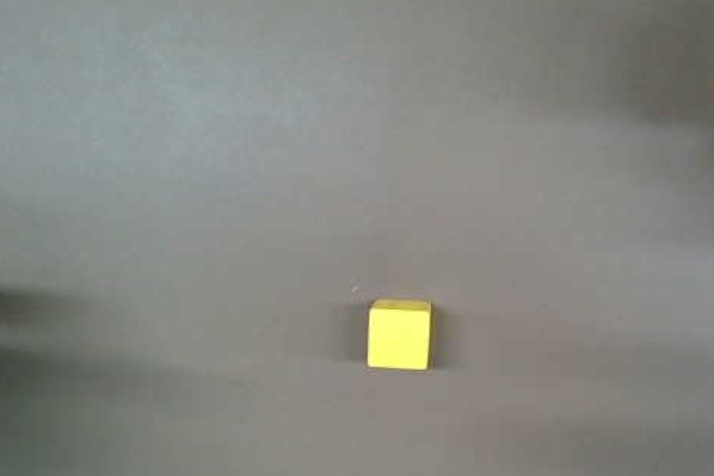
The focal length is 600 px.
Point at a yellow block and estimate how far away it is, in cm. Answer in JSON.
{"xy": [399, 333], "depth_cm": 48.6}
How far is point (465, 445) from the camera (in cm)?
55.8
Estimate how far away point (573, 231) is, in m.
0.52
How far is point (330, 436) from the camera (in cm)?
56.1
